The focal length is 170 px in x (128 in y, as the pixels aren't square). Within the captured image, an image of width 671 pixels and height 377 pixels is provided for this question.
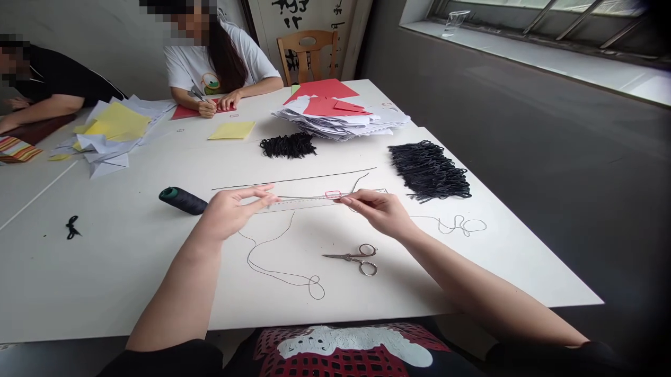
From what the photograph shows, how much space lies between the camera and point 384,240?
0.36 meters

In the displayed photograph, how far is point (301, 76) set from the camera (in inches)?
50.14

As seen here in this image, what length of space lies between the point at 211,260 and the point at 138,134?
87.6 cm

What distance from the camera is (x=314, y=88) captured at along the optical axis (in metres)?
0.86

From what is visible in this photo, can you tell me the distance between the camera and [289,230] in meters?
0.36

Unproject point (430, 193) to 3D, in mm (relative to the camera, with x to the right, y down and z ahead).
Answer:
(221, 16, 454)

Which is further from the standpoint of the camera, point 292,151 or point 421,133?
point 421,133

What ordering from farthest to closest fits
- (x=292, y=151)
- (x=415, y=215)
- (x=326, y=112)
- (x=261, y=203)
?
(x=326, y=112), (x=292, y=151), (x=415, y=215), (x=261, y=203)

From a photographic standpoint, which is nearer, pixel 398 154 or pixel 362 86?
pixel 398 154

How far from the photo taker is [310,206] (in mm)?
393

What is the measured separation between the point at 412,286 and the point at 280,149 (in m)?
0.52

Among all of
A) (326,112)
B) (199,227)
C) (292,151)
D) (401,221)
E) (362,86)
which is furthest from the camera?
(362,86)

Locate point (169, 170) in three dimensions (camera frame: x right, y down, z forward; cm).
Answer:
(-53.1, -7.6, 44.5)

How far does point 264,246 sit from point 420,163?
0.47 m

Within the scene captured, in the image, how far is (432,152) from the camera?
0.52 m

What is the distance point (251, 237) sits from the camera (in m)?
0.34

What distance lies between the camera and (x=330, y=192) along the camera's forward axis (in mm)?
430

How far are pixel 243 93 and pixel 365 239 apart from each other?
101.3 cm

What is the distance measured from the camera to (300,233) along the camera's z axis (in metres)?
0.36

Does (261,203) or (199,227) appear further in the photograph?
(261,203)

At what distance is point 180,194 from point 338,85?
0.99 m

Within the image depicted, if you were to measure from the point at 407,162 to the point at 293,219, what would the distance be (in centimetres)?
36.1

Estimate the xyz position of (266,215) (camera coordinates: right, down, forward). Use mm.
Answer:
(-163, 85, 368)
